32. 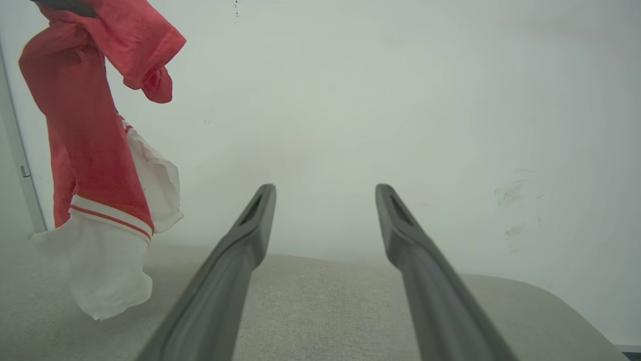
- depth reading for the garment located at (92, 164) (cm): 26
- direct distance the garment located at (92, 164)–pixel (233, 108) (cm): 39
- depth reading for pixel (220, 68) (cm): 59
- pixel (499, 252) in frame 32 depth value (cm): 59
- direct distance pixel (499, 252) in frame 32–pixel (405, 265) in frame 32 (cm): 67
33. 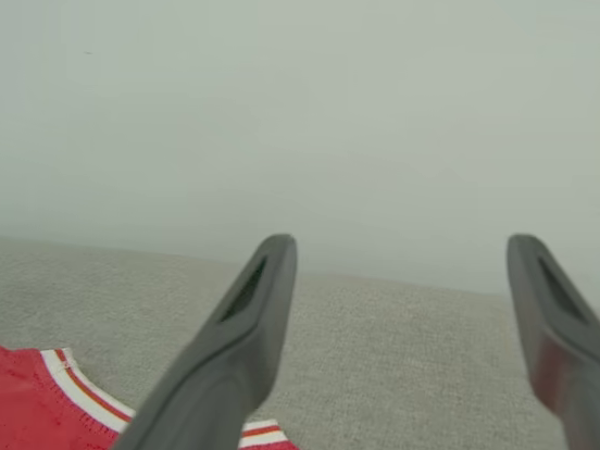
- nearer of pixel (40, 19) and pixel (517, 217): pixel (517, 217)
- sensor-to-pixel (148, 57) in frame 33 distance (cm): 63
